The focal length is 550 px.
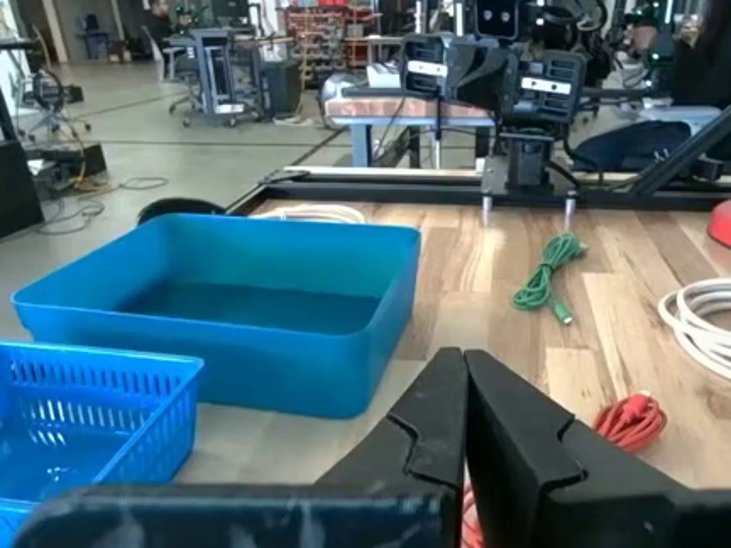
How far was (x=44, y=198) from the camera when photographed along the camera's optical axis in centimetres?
357.5

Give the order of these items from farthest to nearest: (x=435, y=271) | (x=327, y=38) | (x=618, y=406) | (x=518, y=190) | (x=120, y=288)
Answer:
(x=327, y=38) → (x=518, y=190) → (x=435, y=271) → (x=120, y=288) → (x=618, y=406)

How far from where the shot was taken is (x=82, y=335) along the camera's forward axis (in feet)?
1.30

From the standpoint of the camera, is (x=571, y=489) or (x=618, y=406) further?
(x=618, y=406)

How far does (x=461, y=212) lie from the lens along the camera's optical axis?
27.56 inches

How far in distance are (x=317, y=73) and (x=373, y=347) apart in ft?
15.48

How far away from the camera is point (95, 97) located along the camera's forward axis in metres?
5.04

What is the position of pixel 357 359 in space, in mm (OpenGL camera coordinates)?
(-4, -54, -348)

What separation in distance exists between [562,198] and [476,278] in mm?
239

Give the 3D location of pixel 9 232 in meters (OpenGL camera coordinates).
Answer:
(-1.897, 0.219, -3.120)

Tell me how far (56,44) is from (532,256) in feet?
16.43

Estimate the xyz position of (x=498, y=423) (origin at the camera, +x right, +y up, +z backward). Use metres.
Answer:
(0.019, -0.021, -0.074)

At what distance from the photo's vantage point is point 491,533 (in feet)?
0.26

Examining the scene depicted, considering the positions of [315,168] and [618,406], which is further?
[315,168]

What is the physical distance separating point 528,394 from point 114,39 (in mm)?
5686

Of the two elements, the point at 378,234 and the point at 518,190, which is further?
the point at 518,190

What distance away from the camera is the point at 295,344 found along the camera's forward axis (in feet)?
1.15

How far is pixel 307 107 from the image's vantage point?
16.439ft

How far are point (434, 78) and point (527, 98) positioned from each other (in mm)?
101

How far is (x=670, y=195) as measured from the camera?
0.68m

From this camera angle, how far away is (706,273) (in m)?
0.51

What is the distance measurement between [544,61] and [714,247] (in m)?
0.28

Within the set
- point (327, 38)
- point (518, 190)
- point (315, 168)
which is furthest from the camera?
point (327, 38)
